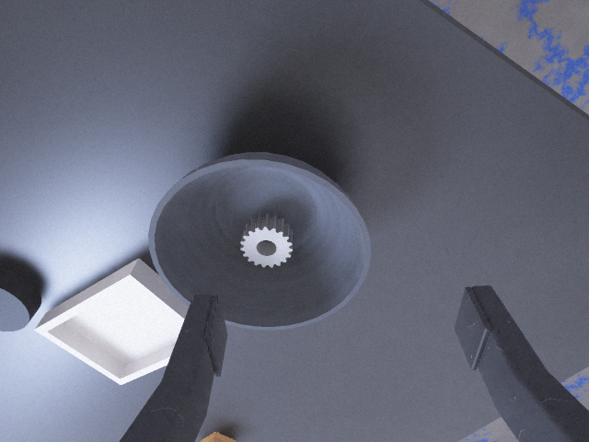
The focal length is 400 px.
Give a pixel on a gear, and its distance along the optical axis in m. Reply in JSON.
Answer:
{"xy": [267, 249], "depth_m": 0.234}

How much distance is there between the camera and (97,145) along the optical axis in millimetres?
211

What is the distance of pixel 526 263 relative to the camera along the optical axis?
0.248m

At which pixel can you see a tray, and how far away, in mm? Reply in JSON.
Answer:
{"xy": [119, 323], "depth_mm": 291}

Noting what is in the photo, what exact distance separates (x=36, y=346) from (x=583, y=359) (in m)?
0.426

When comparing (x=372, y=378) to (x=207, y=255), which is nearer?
(x=207, y=255)

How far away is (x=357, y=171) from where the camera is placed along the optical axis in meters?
0.214

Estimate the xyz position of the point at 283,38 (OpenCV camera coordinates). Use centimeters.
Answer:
(-0.5, -8.1, 17.6)

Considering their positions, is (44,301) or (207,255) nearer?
(207,255)

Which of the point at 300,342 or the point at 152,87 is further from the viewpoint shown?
the point at 300,342

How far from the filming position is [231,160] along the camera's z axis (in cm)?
16.7

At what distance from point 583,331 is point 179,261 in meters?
0.285

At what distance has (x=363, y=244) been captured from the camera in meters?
0.193

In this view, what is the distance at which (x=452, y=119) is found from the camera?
196mm

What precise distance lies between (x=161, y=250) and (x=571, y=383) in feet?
6.927

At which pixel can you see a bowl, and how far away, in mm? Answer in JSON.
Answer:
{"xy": [217, 226], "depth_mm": 233}

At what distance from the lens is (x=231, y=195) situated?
0.726 feet

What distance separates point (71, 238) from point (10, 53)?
0.110 metres

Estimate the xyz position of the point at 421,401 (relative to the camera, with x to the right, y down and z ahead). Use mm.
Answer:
(110, 156, 343)

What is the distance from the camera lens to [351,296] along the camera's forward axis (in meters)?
0.212
